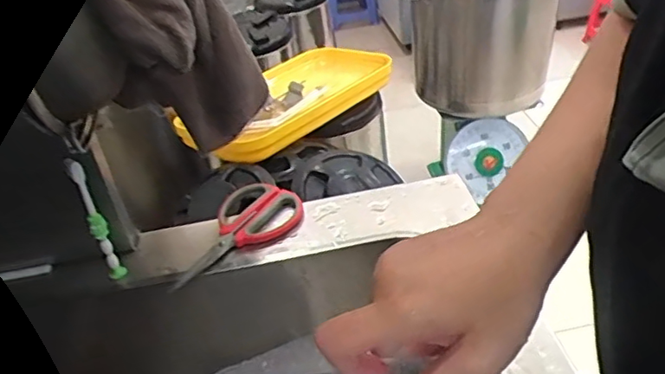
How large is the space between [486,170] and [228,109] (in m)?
1.357

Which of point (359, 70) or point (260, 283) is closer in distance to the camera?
point (260, 283)

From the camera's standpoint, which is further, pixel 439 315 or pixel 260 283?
pixel 260 283

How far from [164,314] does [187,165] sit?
49.2cm

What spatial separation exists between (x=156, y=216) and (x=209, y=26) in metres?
0.937

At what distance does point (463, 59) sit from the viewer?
1.534 meters

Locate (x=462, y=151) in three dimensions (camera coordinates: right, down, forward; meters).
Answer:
(0.398, -0.107, 1.797)

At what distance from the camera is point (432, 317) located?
279mm

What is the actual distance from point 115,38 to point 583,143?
34.8 centimetres

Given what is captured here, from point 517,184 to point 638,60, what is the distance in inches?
4.30

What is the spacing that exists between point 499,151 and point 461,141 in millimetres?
118

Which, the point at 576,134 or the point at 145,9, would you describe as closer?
the point at 576,134

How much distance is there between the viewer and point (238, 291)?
669 mm

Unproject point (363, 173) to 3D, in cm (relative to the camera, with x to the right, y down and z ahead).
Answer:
(5.1, -2.2, 96.7)

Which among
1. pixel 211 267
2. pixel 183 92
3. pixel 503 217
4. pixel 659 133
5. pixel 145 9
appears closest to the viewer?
pixel 659 133

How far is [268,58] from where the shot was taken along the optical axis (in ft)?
5.245

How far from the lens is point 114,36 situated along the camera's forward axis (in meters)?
0.457

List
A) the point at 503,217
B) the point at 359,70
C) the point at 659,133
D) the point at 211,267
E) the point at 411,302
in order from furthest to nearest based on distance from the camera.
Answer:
the point at 359,70, the point at 211,267, the point at 503,217, the point at 411,302, the point at 659,133

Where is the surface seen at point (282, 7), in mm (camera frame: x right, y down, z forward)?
(-163, -588, 1923)

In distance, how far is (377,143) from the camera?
1253mm

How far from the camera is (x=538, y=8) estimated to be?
1494mm

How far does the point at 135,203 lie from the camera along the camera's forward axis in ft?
4.492

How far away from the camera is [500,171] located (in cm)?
183.1
